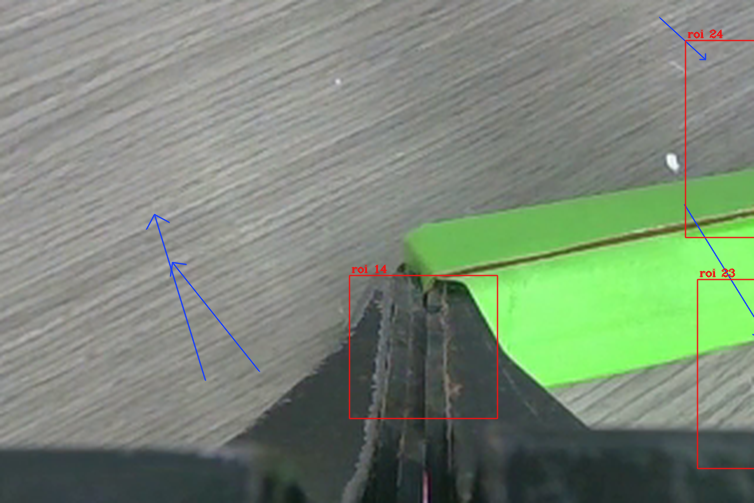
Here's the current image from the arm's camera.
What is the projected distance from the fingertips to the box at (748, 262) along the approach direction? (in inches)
0.6 in
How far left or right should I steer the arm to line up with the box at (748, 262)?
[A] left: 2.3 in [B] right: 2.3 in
B
